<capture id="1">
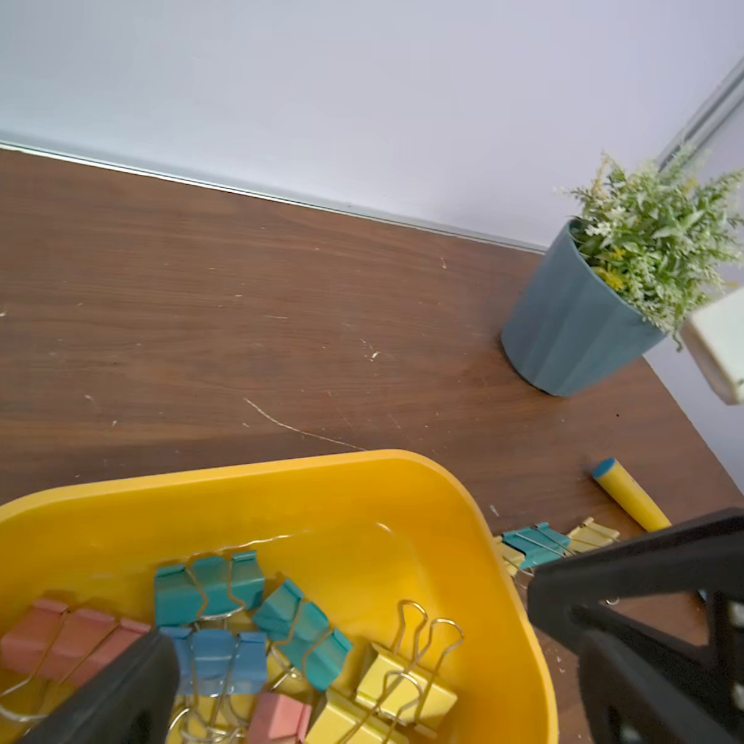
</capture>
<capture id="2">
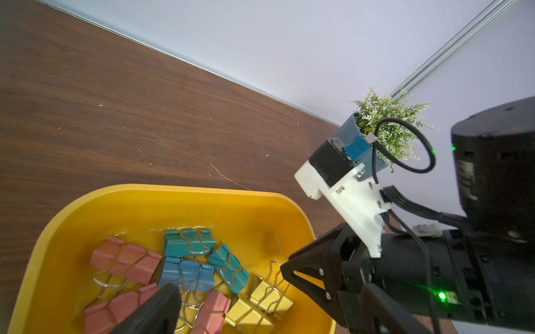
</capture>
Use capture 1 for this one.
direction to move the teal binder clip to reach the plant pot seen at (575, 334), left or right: right
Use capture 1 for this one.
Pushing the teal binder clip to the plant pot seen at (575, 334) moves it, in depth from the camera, farther
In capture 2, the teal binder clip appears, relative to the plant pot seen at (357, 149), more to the left.
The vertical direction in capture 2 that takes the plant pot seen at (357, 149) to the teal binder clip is down.
